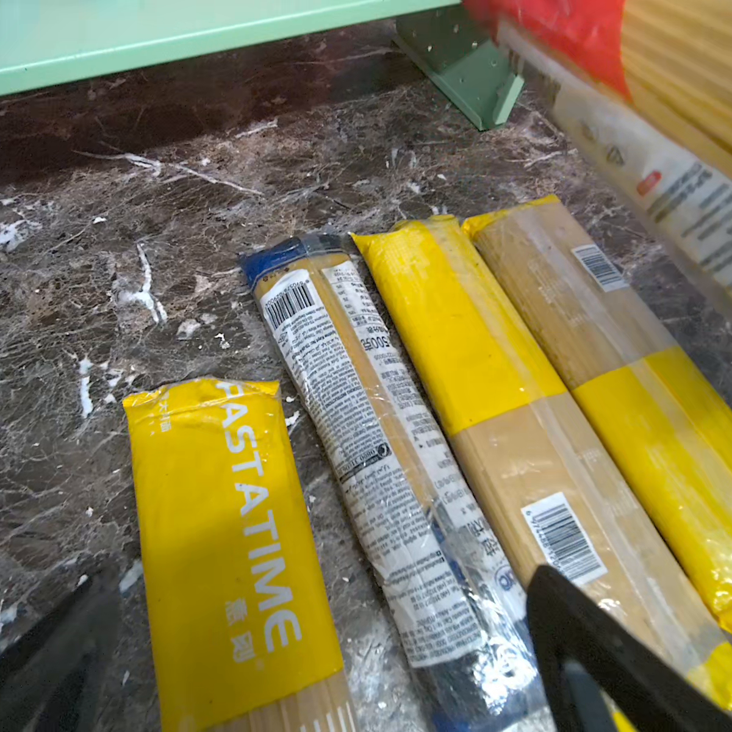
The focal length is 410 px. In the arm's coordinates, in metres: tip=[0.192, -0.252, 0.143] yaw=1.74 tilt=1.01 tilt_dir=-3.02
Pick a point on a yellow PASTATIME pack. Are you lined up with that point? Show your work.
Yellow PASTATIME pack: at (241, 618)
Going straight down, the gripper lands at: (298, 606)
Offset right in the picture ~ -0.025 m
Offset up in the picture ~ -0.004 m
Picture right, in the arm's axes = (cos(yaw), sin(yaw)) = (cos(1.74), sin(1.74)) = (-0.168, 0.986)
Picture up, in the arm's axes = (-sin(yaw), cos(yaw)) = (-0.986, -0.168)
Move = offset right * picture right + offset up * picture up = -0.025 * (-0.168, 0.986) + (-0.004) * (-0.986, -0.168) = (0.008, -0.024) m
Target = tip + move = (0.192, -0.252) + (0.008, -0.024) = (0.200, -0.276) m
Distance to move = sqrt(0.008**2 + (-0.024)**2) = 0.025 m
Lined up (within 0.02 m)? 0.025 >= 0.02, so no
